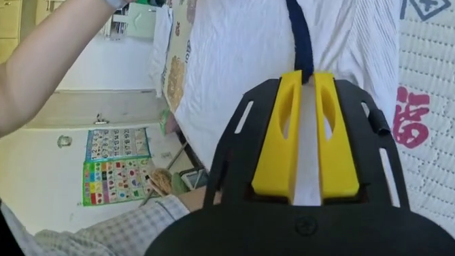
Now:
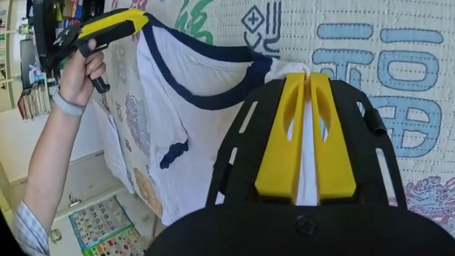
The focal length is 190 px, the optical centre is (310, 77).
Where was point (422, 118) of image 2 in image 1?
out of view
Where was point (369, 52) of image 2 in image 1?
out of view
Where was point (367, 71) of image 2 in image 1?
out of view
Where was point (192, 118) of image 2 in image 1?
out of view
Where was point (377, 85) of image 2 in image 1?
out of view
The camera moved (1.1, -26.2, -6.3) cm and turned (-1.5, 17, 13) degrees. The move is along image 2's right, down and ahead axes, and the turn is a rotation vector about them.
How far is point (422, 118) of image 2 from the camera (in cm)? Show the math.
Match in image 1: out of view, so can't triangulate
Estimated depth ≈ 16.1 cm
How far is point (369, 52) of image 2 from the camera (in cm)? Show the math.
Match in image 1: out of view, so can't triangulate
Estimated depth ≈ 17.0 cm
